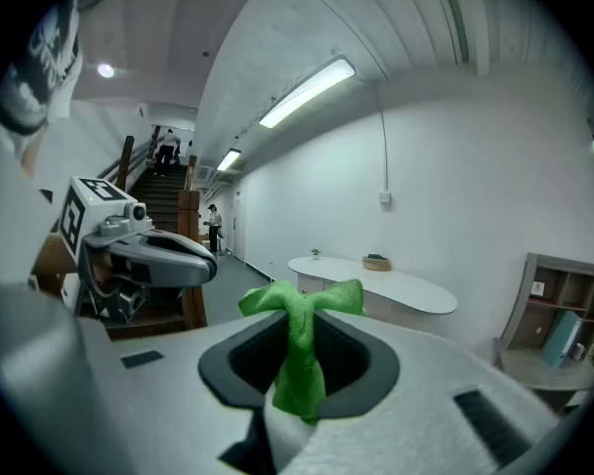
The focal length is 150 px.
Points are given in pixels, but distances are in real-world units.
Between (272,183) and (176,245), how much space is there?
2.558 metres

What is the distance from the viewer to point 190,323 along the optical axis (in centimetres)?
106.3

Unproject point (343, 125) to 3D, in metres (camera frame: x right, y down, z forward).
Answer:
(0.506, -1.234, 1.340)

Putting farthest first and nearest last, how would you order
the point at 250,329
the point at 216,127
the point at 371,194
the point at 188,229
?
the point at 216,127 → the point at 371,194 → the point at 188,229 → the point at 250,329

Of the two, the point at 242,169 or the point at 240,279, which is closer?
the point at 240,279

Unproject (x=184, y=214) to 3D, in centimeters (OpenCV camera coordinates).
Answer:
(-85.7, -17.3, 95.3)

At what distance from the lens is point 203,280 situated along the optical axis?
121mm

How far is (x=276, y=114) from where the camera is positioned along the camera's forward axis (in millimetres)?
1316

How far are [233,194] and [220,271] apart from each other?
251.1 centimetres

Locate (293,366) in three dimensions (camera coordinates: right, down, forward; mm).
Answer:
(-3, 99, 92)

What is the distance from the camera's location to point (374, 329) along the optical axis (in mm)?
66

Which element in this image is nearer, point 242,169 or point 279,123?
point 279,123

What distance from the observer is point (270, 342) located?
0.075 metres

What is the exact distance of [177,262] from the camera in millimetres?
107

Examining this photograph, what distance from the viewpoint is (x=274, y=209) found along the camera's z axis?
2.434 m

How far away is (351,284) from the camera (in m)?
0.125

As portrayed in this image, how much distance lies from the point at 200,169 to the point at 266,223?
9.259 ft

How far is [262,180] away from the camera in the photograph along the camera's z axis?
2.772 metres

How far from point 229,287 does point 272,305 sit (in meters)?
2.509

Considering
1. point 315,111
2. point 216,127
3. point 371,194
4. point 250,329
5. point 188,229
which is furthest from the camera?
point 216,127

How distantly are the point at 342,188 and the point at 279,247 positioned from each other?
133.7cm

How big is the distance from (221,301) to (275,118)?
2387 mm

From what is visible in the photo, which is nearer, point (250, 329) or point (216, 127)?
point (250, 329)
